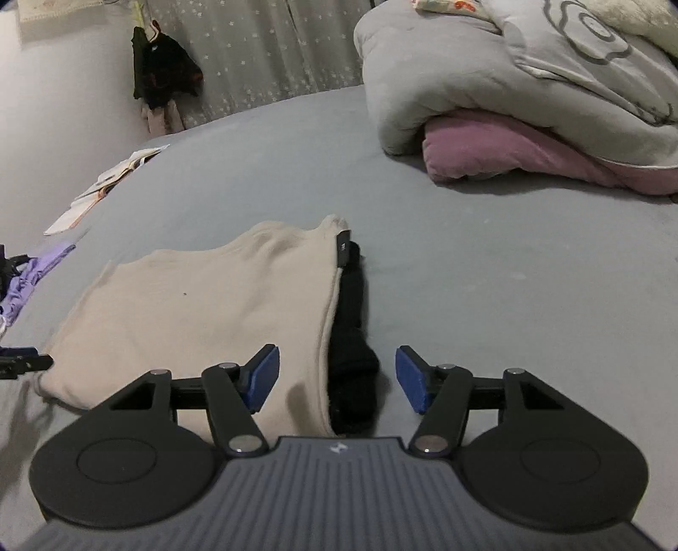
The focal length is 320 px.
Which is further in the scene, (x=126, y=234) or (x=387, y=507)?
(x=126, y=234)

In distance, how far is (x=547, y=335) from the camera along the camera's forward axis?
0.186 meters

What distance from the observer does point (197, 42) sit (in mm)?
1772

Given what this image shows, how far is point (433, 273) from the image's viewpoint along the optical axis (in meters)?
0.260

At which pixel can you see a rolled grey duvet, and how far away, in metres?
(509,85), 0.263 metres

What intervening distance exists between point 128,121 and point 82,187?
68.3 centimetres

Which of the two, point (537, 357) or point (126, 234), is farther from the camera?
point (126, 234)

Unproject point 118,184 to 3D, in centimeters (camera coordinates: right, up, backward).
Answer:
(-86.2, 36.0, -97.0)

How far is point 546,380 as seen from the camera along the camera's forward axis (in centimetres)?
16.3

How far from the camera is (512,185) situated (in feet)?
1.094

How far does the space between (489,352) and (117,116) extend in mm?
2705

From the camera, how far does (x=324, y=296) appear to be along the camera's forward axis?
0.774 feet

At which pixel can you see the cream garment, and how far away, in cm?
(204, 314), 26.9 cm

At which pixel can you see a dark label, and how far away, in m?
[343,246], 0.279 m

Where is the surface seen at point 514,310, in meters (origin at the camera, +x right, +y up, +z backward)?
(0.129, -0.025, -0.210)

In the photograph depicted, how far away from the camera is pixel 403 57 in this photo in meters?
0.356

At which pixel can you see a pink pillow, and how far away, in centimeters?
(509, 153), 29.9 centimeters

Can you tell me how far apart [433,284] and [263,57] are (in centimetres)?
234.5

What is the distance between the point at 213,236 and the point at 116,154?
88.43 inches

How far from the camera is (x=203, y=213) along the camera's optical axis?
1.552 ft

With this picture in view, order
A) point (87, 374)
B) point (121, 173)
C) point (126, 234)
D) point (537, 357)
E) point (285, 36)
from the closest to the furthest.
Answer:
point (537, 357) → point (87, 374) → point (126, 234) → point (121, 173) → point (285, 36)
